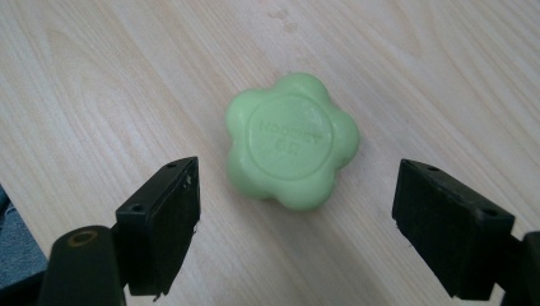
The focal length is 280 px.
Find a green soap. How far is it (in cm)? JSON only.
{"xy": [294, 135], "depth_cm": 12.3}
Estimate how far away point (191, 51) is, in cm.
16.5
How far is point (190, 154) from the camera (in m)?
0.16
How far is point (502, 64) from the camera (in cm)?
16.0
